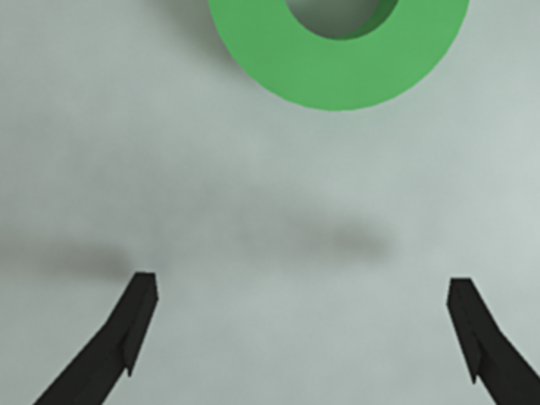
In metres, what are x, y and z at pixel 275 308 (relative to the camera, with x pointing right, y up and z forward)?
(0.002, -0.035, 0.183)

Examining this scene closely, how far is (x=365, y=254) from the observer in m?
0.178

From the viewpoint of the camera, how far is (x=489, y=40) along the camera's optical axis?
0.158 meters

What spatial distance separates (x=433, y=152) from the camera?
0.169m

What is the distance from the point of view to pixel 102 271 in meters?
0.174

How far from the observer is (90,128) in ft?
0.520

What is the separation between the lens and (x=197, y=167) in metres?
0.165

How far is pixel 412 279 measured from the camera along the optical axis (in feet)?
0.600

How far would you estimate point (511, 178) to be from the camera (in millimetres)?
173

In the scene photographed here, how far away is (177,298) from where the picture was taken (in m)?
0.179

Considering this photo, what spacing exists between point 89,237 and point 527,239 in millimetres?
143

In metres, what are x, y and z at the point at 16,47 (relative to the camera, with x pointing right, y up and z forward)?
(-0.070, 0.043, 0.150)

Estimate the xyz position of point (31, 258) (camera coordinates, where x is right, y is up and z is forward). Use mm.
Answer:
(-73, -17, 170)
